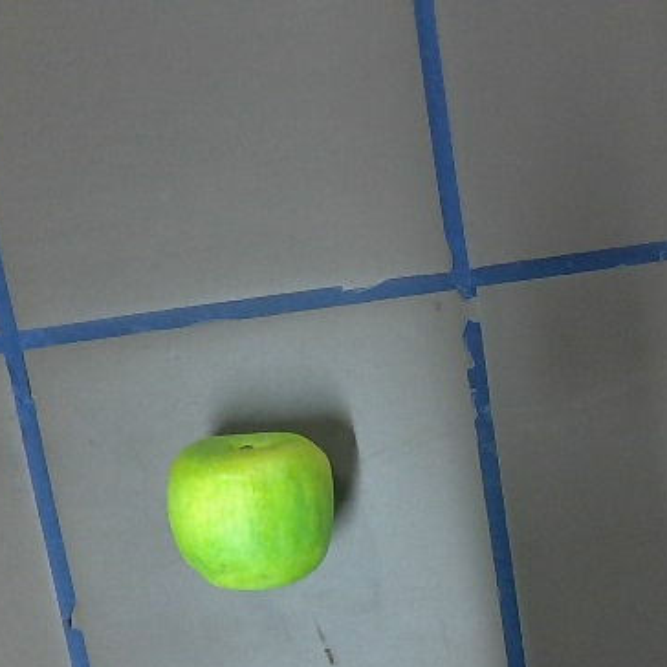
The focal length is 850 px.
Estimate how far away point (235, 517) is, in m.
0.380
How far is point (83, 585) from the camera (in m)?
0.465
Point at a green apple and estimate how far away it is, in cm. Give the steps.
Pixel: (250, 495)
Endpoints: (169, 511), (332, 511)
Apparent size = 332 - 169 = 163 px
Real size ≈ 7.4 cm
Depth = focal length × real size / apparent size = 850 × 7.4 / 163 = 38.6 cm
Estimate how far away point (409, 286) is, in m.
0.438
